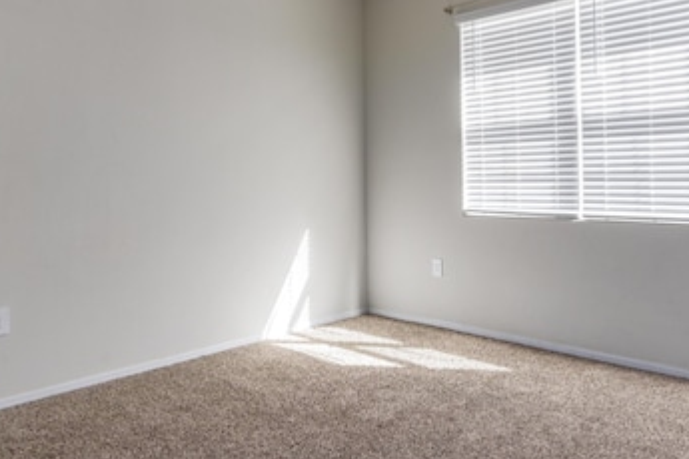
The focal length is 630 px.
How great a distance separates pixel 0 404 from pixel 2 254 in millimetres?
678

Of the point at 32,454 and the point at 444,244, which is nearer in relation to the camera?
the point at 32,454

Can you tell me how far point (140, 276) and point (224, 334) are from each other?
0.66 meters

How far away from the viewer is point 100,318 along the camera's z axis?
11.3 ft

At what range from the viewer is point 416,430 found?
2.62 m

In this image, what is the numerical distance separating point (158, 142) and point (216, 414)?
154 centimetres

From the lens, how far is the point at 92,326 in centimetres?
343

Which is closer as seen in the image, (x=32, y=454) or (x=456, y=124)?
(x=32, y=454)

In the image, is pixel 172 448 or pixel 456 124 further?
pixel 456 124

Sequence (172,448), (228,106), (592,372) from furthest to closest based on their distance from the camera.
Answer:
1. (228,106)
2. (592,372)
3. (172,448)

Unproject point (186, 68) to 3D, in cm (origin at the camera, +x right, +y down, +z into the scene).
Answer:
(-91, -94, 370)

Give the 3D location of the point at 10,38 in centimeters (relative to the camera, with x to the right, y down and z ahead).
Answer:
(-155, -91, 305)

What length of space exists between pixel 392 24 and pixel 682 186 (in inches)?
91.7

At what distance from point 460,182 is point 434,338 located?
3.34ft

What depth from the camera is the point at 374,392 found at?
3.10 meters

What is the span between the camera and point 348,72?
4.56 m

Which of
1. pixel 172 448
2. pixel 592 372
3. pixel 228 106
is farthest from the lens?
pixel 228 106

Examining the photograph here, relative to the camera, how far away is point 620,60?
3214 mm

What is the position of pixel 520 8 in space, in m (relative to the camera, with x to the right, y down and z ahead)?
(1.07, -1.34, 3.62)

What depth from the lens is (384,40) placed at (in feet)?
14.7

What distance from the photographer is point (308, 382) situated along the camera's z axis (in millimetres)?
3293

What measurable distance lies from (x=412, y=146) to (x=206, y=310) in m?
1.73

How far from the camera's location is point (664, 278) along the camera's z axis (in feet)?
10.3
